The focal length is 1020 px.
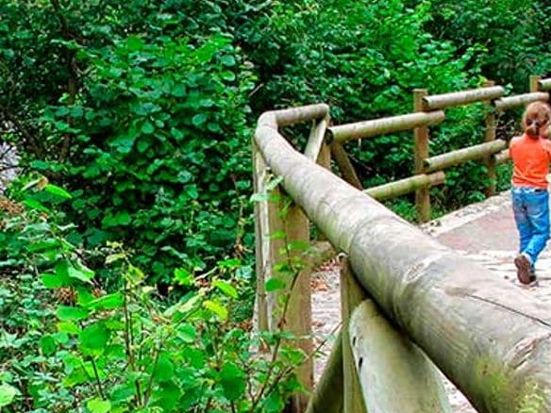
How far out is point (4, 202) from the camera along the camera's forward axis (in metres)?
9.95

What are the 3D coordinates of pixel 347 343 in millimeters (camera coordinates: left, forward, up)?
(-129, 1941, -258)

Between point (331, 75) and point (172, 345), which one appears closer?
point (172, 345)

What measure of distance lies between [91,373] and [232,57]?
217 inches

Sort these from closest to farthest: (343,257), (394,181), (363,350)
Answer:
(363,350) < (343,257) < (394,181)

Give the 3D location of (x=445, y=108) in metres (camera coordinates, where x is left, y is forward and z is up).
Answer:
(-1.53, 10.18, 0.88)

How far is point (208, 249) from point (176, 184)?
72 centimetres

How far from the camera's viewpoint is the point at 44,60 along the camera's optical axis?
8.63m

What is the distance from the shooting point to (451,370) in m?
1.20

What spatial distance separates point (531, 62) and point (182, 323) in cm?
1674

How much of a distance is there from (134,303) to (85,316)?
187 mm

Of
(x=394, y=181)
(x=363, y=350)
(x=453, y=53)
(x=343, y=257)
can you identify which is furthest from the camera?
(x=453, y=53)

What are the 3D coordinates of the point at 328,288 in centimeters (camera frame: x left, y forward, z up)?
(-36, 744, -59)

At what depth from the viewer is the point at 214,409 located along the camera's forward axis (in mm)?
3075

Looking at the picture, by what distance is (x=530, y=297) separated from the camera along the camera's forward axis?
123 centimetres

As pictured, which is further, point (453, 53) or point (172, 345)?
point (453, 53)

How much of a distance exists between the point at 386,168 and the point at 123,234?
4.89 meters

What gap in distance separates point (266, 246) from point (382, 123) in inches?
157

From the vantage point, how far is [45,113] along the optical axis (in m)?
7.89

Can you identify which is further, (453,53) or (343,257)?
(453,53)

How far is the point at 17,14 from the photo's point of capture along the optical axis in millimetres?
8436

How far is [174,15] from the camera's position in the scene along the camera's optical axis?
8.57 m

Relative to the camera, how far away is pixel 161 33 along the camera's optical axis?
27.7 ft
